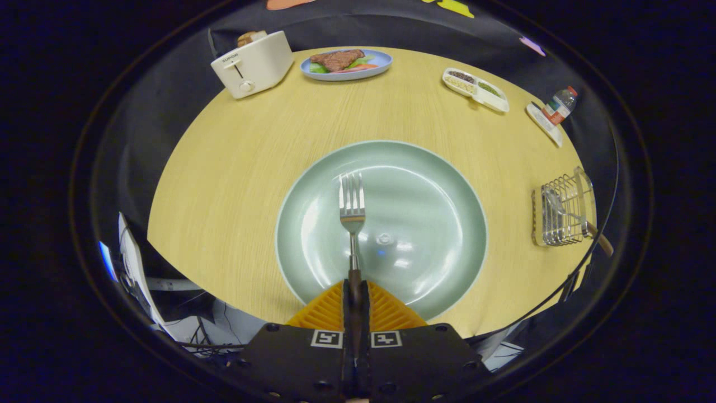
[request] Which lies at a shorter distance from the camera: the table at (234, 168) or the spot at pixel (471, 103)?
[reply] table at (234, 168)
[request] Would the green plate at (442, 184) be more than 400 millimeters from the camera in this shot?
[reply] No
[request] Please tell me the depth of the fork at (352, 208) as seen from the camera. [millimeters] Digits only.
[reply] 174
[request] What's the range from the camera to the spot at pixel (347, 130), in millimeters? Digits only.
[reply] 228
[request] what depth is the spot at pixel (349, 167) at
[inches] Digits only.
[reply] 7.5
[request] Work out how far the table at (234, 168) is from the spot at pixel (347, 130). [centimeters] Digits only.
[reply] 17.9
